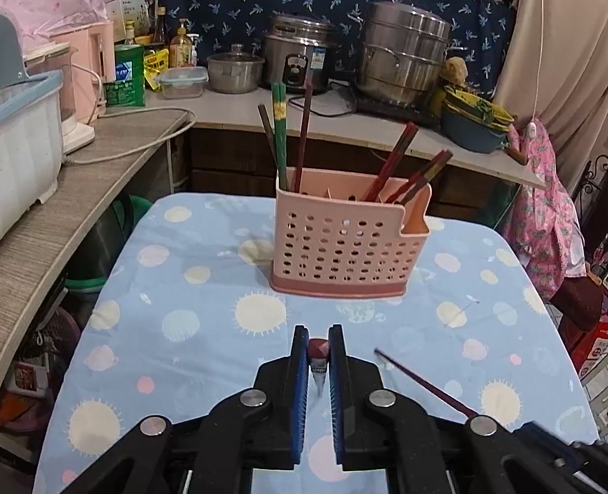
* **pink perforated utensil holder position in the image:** [349, 245]
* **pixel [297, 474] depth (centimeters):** 25
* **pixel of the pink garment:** [546, 218]
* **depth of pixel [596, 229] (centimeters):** 104
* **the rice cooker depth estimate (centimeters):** 90
